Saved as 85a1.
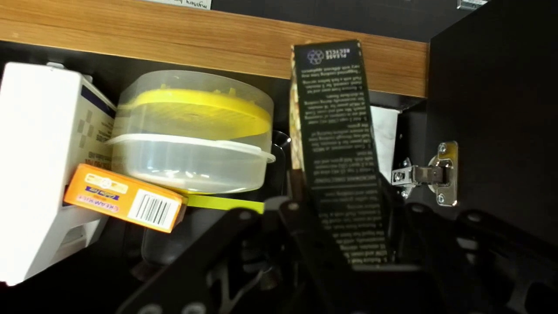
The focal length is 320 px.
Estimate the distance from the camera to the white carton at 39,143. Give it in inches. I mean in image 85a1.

11.7 in.

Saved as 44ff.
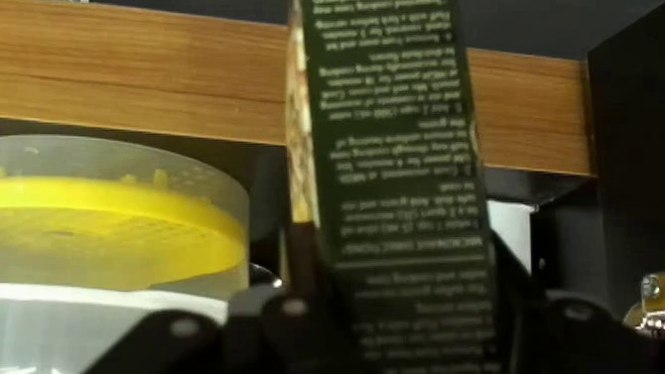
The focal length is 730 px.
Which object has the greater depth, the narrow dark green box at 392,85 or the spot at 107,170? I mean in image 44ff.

The spot at 107,170.

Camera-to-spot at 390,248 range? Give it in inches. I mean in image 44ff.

5.5 in.

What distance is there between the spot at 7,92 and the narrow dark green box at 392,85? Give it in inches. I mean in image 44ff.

7.8 in.

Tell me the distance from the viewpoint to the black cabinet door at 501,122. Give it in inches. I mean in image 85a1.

8.5 in.

